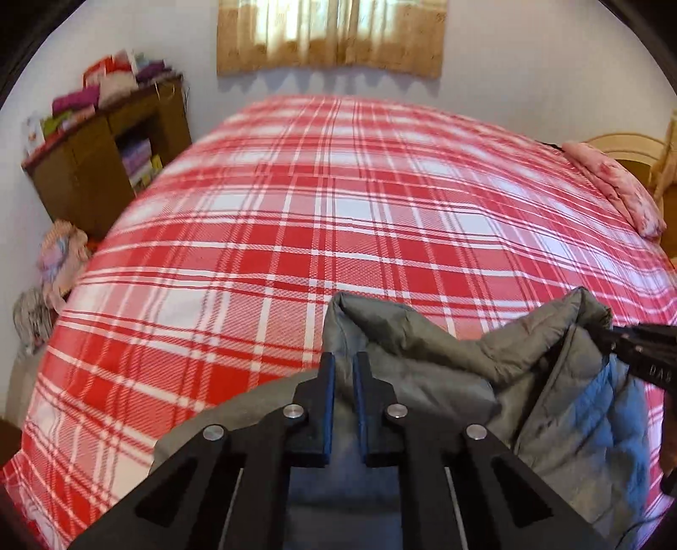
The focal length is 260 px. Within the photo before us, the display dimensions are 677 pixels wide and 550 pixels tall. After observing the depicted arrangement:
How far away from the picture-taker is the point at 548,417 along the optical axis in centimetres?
12.9

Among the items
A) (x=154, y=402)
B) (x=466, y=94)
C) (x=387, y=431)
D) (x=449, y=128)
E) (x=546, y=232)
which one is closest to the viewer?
(x=387, y=431)

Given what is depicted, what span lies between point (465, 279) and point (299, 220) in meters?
0.19

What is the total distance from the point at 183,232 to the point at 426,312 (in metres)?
0.28

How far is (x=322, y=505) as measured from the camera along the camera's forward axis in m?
0.11

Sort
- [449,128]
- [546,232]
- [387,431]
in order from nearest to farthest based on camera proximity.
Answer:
[387,431] < [546,232] < [449,128]

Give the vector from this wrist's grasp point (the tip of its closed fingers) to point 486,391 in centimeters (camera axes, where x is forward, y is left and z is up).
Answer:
(0.2, -8.9, -2.7)

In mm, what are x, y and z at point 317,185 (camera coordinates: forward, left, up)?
(339, 33, 147)

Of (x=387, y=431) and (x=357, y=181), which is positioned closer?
(x=387, y=431)

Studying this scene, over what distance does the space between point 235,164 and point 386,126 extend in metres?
0.39

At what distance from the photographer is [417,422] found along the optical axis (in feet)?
0.23

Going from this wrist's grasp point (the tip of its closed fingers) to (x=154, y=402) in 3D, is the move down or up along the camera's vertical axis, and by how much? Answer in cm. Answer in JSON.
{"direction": "down", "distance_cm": 5.1}

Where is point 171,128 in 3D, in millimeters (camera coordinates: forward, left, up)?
(1250, 1173, 1128)

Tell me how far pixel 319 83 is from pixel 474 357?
189.0cm

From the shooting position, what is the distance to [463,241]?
0.28 metres

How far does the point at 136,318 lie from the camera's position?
0.626 ft

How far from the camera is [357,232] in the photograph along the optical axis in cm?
28.1

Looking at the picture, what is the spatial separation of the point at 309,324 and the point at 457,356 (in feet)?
0.38

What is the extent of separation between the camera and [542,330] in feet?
0.46

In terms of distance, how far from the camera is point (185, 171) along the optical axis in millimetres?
377

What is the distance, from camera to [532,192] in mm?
410

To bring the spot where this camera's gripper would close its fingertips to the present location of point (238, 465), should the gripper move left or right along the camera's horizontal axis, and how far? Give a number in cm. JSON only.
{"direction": "left", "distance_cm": 3.0}

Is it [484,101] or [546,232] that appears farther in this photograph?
[484,101]

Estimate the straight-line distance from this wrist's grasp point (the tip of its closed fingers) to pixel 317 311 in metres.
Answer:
0.09

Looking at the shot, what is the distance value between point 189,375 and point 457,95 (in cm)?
205.5

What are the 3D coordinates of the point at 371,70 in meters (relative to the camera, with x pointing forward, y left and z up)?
(1.247, -0.205, 1.455)

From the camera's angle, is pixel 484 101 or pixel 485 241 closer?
pixel 485 241
